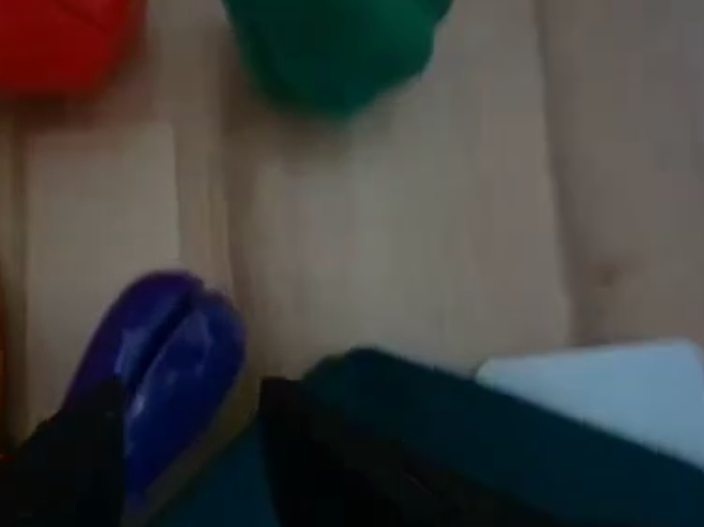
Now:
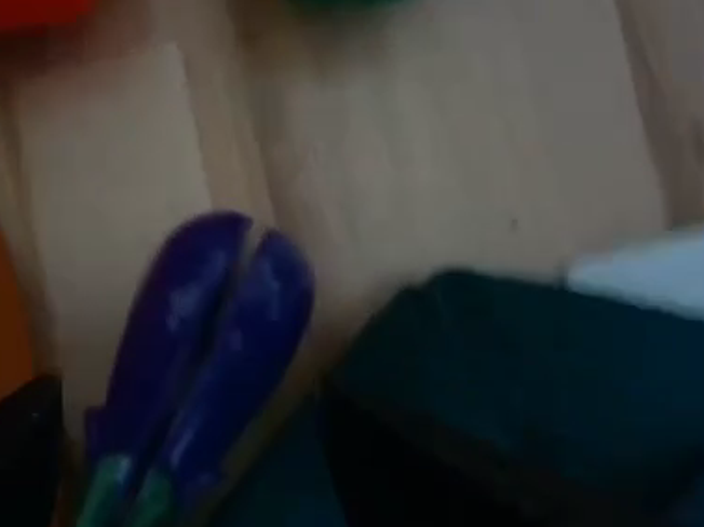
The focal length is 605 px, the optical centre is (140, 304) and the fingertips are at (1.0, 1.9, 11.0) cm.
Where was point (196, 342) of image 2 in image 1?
[135, 373]
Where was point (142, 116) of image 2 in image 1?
[133, 179]
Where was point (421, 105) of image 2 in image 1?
[370, 205]
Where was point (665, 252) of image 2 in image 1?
[563, 359]
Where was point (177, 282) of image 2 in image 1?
[129, 324]
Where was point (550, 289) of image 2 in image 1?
[455, 377]
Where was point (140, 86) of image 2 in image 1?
[135, 154]
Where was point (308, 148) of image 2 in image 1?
[268, 226]
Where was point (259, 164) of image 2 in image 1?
[225, 234]
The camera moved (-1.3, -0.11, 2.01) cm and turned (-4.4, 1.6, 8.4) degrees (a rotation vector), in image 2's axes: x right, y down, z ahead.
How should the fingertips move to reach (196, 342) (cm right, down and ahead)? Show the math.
In image 1: (135, 373)
Lens distortion: small
With the camera's turn undone = (135, 373) rotated by (4.4, -1.6, -8.4) degrees = (125, 328)
Disparity in x = 125 - 196 = -71 px
Pixels from centre = 125 - 140 = -15 px
Depth = (focal length * move right - pixels from centre * move ahead) / disparity = (605 * (-1.3) - (-15) * 2.01) / (-71) = (-786.5 - (-30.15)) / (-71) = -756.35 / (-71) = 10.7 cm
Right of the camera = (x - centre x) * depth / focal length = (196 - 140) * 10.7 / 605 = 1.0 cm
Down from the camera = (y - centre y) * depth / focal length = (342 - 304) * 10.7 / 605 = 0.7 cm
From the fingertips = (right, down, depth) - fingertips = (1.0, 0.7, 10.7) - (1.0, 1.9, 11.0) = (0.0, -1.2, -0.3) cm
Between the fingers? maybe
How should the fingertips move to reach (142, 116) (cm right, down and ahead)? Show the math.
In image 1: (133, 179)
Lens distortion: small
With the camera's turn undone = (133, 179) rotated by (4.4, -1.6, -8.4) degrees = (94, 133)
Disparity in x = 94 - 142 = -48 px
Pixels from centre = 94 - 140 = -46 px
Depth = (focal length * move right - pixels from centre * move ahead) / disparity = (605 * (-1.3) - (-46) * 2.01) / (-48) = (-786.5 - (-92.46)) / (-48) = -694.04 / (-48) = 14.5 cm
Right of the camera = (x - centre x) * depth / focal length = (142 - 140) * 14.5 / 605 = 0.0 cm
Down from the camera = (y - centre y) * depth / focal length = (116 - 304) * 14.5 / 605 = -4.5 cm
From the fingertips = (right, down, depth) - fingertips = (0.0, -4.5, 14.5) - (1.0, 1.9, 11.0) = (-1.0, -6.4, 3.5) cm
Between the fingers? no
